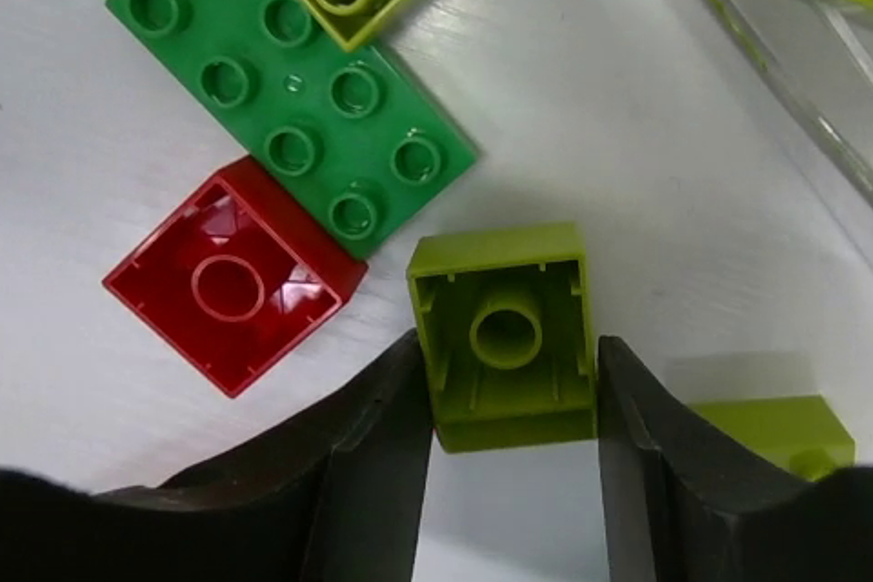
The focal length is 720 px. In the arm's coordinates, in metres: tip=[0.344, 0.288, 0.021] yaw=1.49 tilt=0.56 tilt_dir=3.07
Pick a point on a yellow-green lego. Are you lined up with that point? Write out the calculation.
Yellow-green lego: at (497, 295)
Going straight down, the gripper lands at: (515, 350)
Error right in the picture ≈ -0.002 m
Error up in the picture ≈ 0.018 m
Picture right, in the arm's axes = (cos(yaw), sin(yaw)) = (cos(1.49), sin(1.49)) = (0.081, 0.997)
Picture up, in the arm's axes = (-sin(yaw), cos(yaw)) = (-0.997, 0.081)
Move = error right · picture right + error up · picture up = -0.002 · (0.081, 0.997) + 0.018 · (-0.997, 0.081) = (-0.018, -0.001) m
Target = tip + move = (0.344, 0.288) + (-0.018, -0.001) = (0.326, 0.287) m
Distance to move = √((-0.018)² + (-0.001)²) = 0.018 m
Lined up (within 0.02 m)? 0.018 < 0.02, so yes
